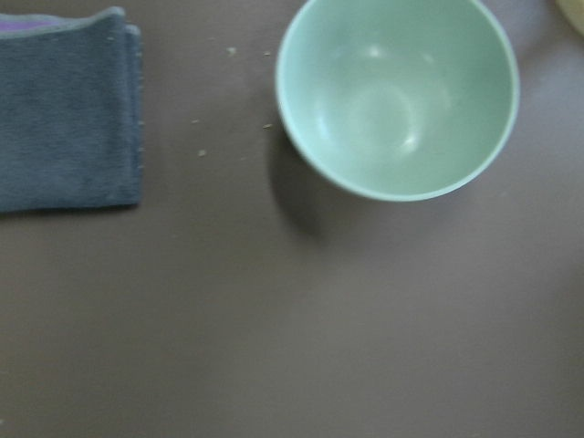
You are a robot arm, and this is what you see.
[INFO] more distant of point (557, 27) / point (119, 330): point (557, 27)
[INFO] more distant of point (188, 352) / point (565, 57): point (565, 57)
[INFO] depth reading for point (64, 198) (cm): 26
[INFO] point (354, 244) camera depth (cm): 28
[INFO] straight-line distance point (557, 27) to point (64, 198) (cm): 37
